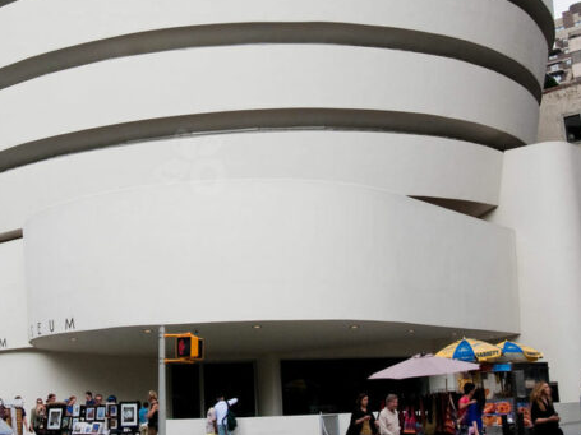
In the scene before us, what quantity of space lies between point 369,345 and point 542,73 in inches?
656

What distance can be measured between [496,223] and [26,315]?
792 inches

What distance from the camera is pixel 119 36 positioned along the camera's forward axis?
1282 inches

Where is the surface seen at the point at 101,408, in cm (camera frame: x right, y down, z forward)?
(-472, 476, 2119)

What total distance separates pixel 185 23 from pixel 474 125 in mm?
12951

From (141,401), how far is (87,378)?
3.75 meters

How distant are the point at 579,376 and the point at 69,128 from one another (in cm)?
2235

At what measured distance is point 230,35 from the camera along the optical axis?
33.2m

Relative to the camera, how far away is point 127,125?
33112 millimetres

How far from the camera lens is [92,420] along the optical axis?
21.2m

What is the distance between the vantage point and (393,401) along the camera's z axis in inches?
638

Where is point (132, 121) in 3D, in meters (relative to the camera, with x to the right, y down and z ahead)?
(-6.16, -3.72, 32.54)

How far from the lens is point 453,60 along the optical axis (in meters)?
35.6

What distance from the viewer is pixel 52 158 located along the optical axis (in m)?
34.6

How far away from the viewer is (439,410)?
20.8 meters

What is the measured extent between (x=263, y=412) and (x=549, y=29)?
80.0 feet

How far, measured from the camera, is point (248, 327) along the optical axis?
28881 millimetres

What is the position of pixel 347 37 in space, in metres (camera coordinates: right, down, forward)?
(2.27, -7.28, 34.48)
